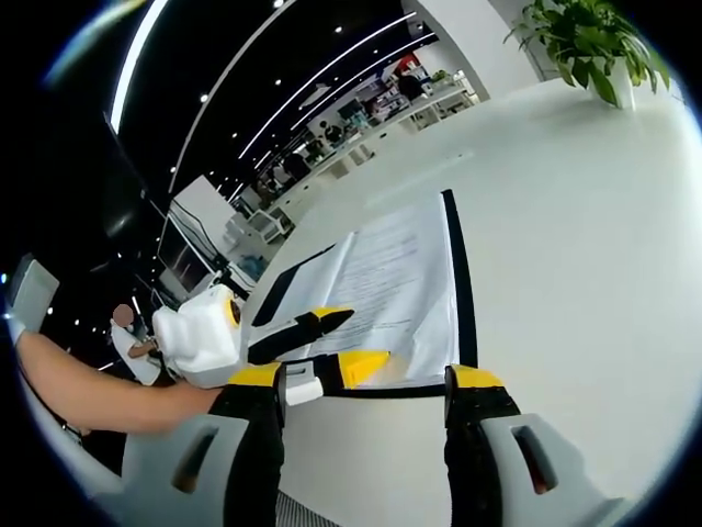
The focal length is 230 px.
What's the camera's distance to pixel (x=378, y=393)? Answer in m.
0.185 m
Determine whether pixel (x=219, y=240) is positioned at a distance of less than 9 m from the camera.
yes
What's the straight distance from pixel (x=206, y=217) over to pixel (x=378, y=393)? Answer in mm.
4743 mm
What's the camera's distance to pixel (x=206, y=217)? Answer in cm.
369.9 cm
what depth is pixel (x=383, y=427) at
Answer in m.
0.156 m
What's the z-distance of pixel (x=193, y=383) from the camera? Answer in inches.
5.5 in
